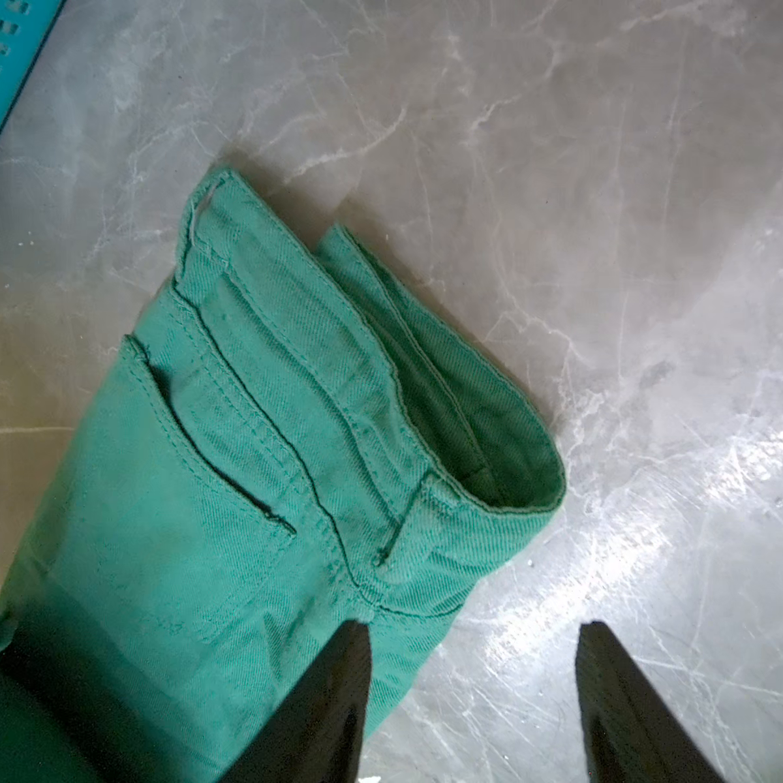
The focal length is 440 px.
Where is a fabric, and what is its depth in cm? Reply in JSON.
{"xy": [310, 466], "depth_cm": 18.7}
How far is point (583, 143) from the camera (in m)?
0.154
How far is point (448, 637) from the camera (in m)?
0.217
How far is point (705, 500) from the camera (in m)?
0.169
